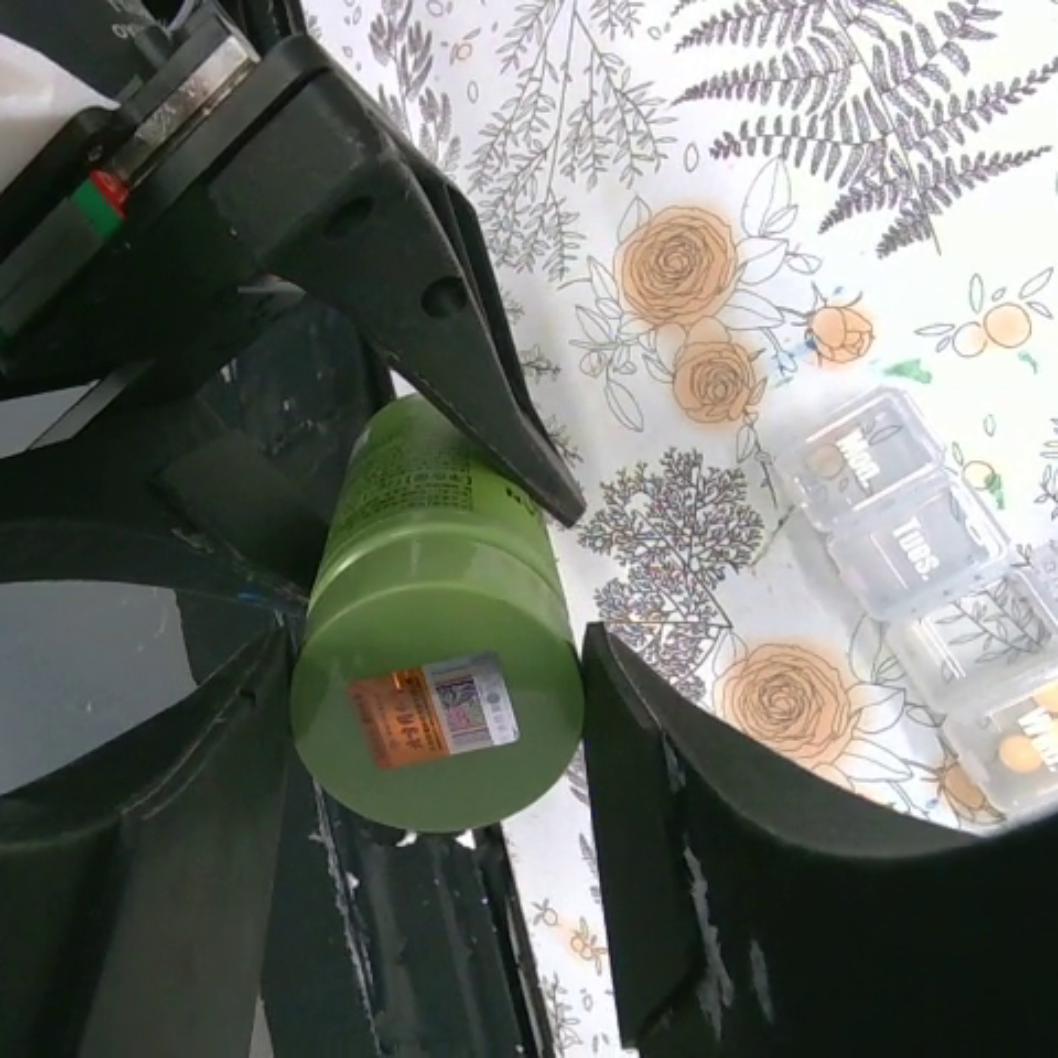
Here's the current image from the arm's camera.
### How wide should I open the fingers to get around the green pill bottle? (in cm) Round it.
5 cm

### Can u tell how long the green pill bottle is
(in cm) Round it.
7 cm

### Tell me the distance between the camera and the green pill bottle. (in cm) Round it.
14 cm

